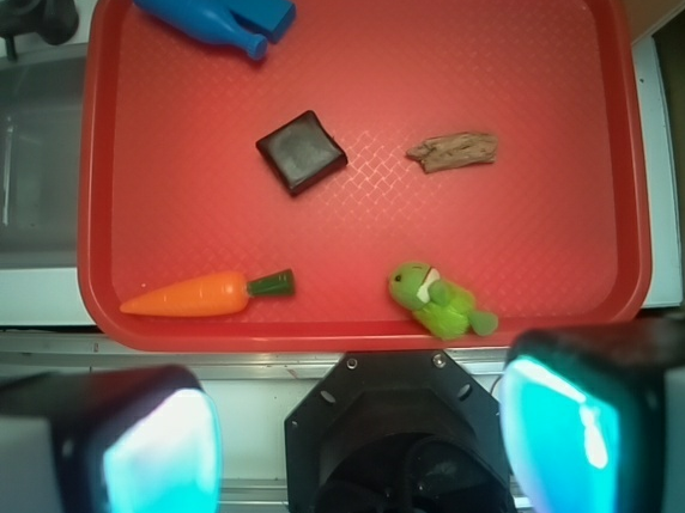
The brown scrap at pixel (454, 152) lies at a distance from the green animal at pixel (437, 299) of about 108 millimeters.
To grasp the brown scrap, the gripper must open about 24 millimeters.
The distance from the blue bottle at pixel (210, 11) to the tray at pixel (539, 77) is 251 millimeters.
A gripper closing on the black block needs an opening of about 45 millimeters.
